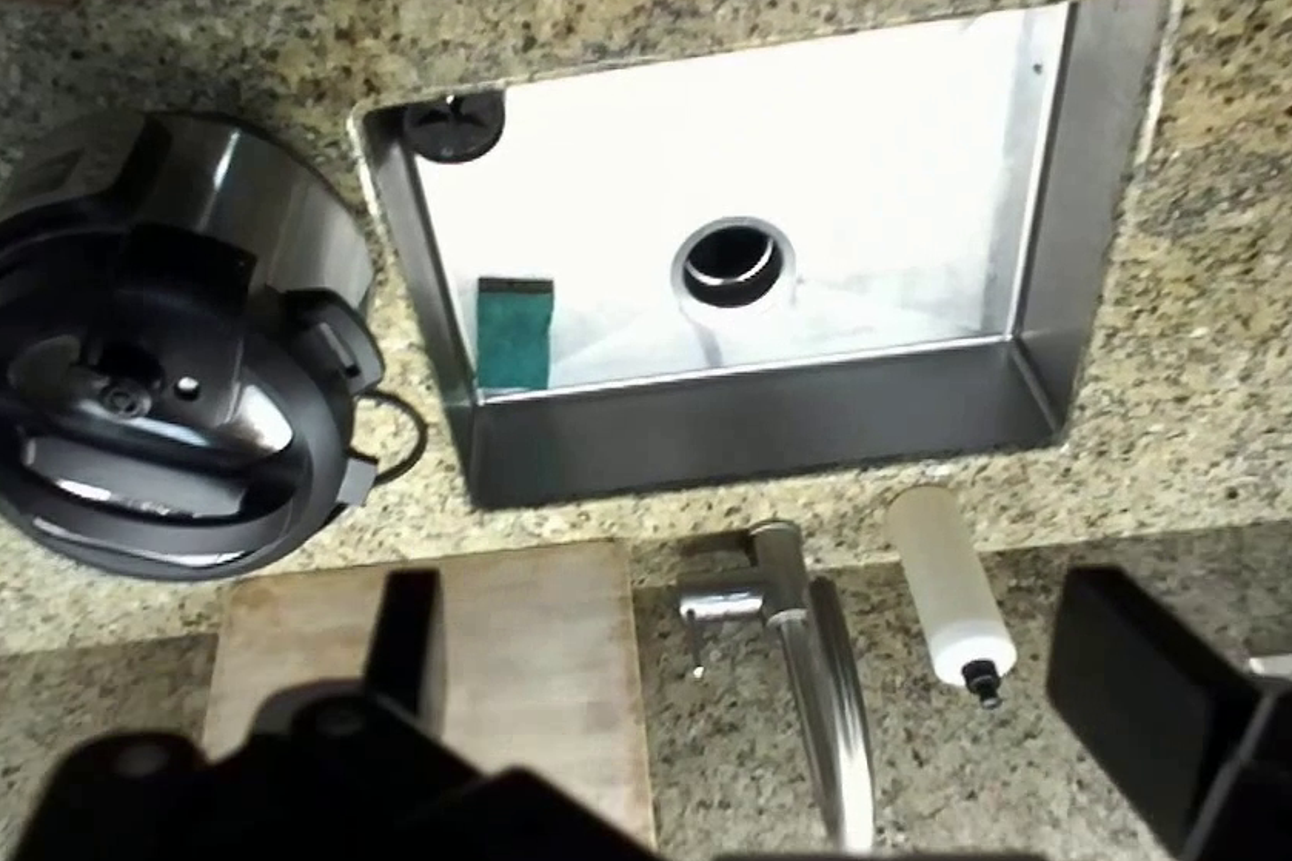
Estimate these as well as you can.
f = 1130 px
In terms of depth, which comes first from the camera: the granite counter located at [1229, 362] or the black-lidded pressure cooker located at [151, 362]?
The black-lidded pressure cooker
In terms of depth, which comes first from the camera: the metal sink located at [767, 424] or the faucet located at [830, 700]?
The faucet
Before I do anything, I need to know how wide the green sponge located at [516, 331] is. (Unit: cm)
6.4 cm
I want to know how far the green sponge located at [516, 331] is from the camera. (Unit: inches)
38.2 in
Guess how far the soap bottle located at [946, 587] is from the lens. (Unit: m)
0.944 m
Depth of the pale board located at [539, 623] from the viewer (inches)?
38.4 in
